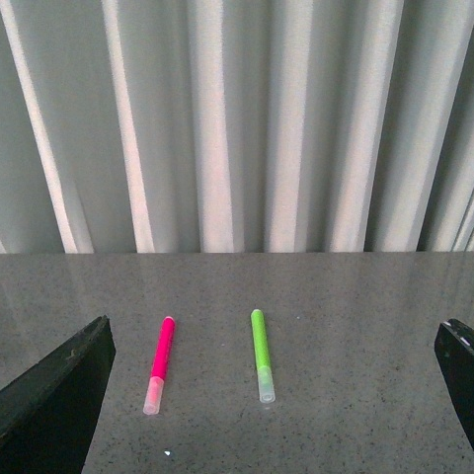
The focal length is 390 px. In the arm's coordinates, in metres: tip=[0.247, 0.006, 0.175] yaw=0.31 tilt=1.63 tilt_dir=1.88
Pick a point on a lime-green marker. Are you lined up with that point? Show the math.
Lime-green marker: at (261, 354)
Spot straight below the gripper: below the image
Offset right in the image ≈ 0.013 m
Offset up in the image ≈ 0.264 m
Image right, in the arm's axes = (cos(yaw), sin(yaw)) = (cos(0.31), sin(0.31)) = (0.952, 0.305)
Image up, in the arm's axes = (-sin(yaw), cos(yaw)) = (-0.305, 0.952)
Move = offset right · image right + offset up · image up = 0.013 · (0.952, 0.305) + 0.264 · (-0.305, 0.952) = (-0.068, 0.255) m
Target = tip + move = (0.247, 0.006) + (-0.068, 0.255) = (0.179, 0.261) m
Length of the move = √((-0.068)² + 0.255²) = 0.264 m
Lined up (within 0.02 m)? 0.264 ≥ 0.02, so no
